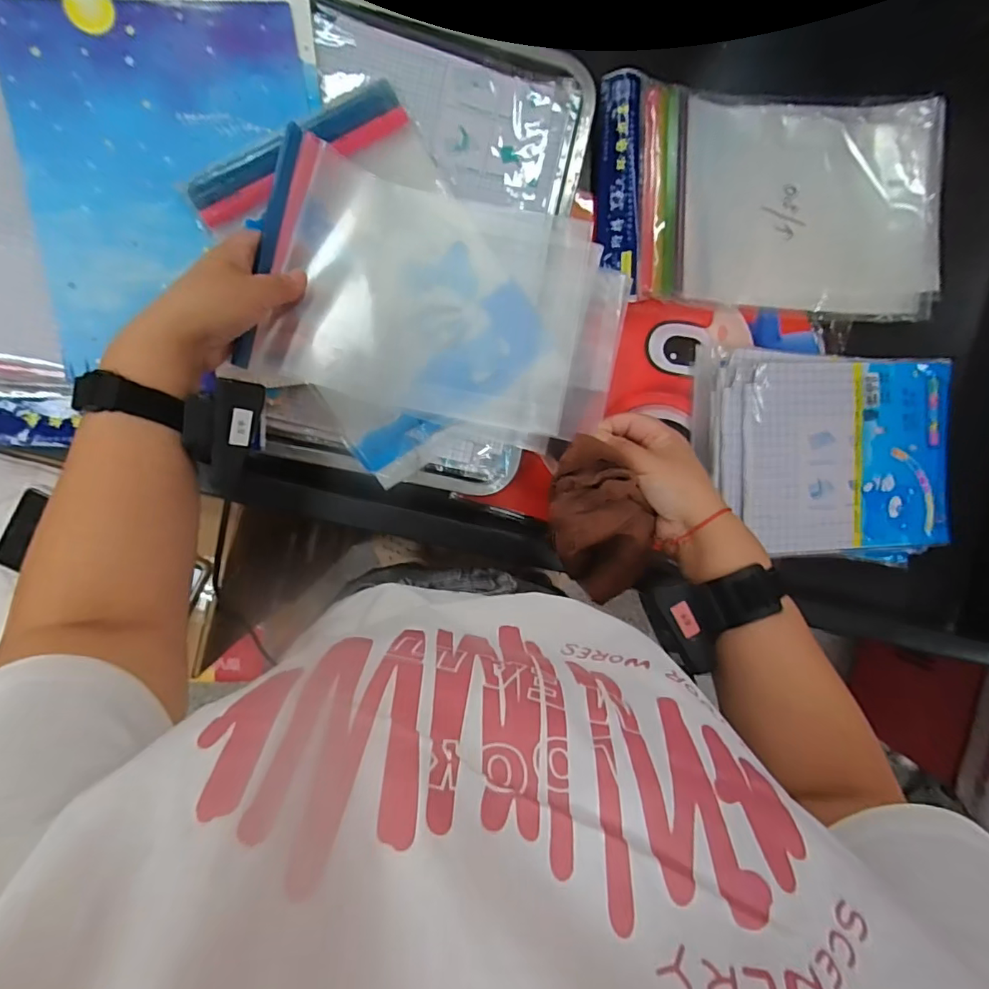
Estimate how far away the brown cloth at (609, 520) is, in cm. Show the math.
Opposite edges: (600, 441), (600, 605)
Real size ≈ 13.5 cm
Size in the image = 605 − 441 = 164 px
Focal length ≈ 530 px
Distance = focal length × real size ÷ size in the image = 530 × 13.5 ÷ 164 = 43.6 cm
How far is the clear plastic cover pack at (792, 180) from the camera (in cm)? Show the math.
Opposite edges: (596, 182), (941, 212)
Real size ≈ 33.8 cm
Size in the image = √((941 − 596)² + (212 − 182)²) = 346 px
Distance = focal length × real size ÷ size in the image = 530 × 33.8 ÷ 346 = 51.8 cm
